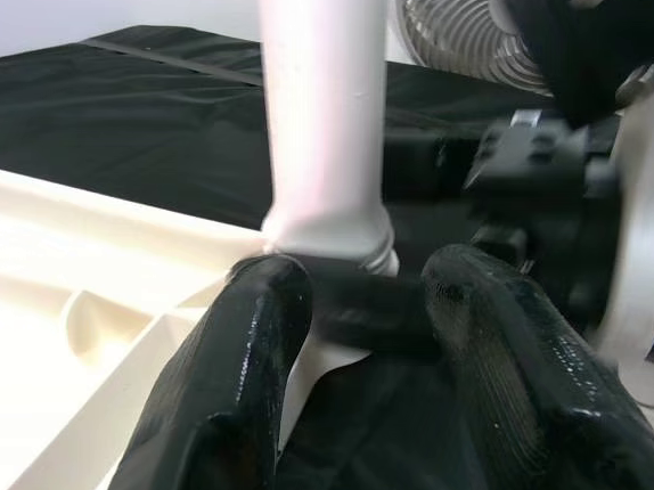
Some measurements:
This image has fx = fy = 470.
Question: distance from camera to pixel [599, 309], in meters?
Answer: I'd estimate 0.109 meters.

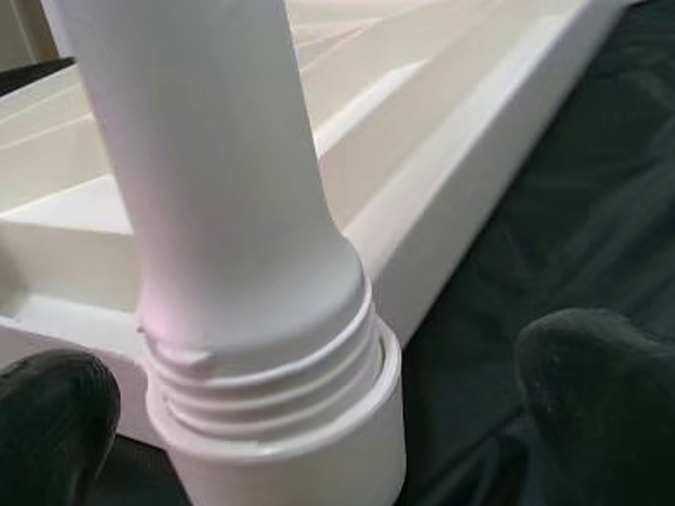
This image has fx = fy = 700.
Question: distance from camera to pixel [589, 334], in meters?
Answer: I'd estimate 0.090 meters.

